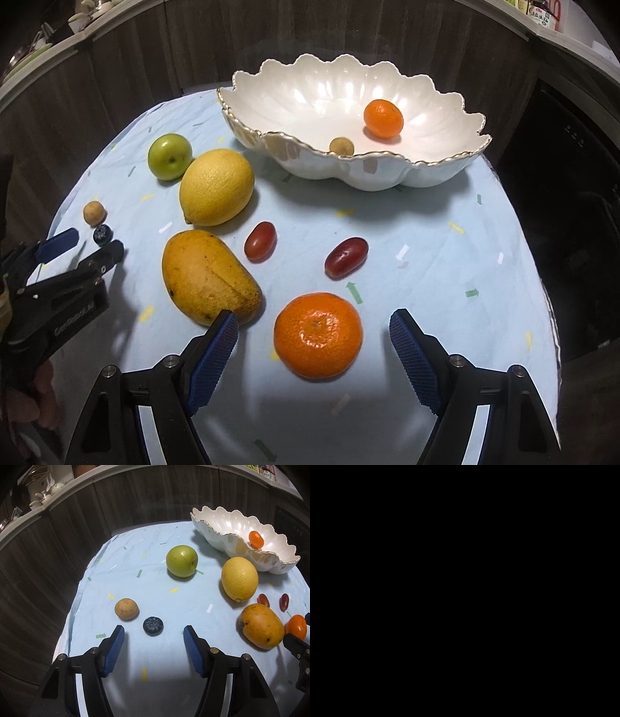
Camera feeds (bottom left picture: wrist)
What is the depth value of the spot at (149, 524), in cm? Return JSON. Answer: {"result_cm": 52.1}
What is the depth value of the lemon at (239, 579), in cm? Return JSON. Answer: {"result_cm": 11.0}
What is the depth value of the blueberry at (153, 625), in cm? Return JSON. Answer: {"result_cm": 12.4}
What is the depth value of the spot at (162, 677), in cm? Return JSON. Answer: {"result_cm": 9.8}
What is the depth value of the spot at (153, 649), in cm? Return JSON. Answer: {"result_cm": 11.8}
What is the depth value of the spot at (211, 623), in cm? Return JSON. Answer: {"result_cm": 12.6}
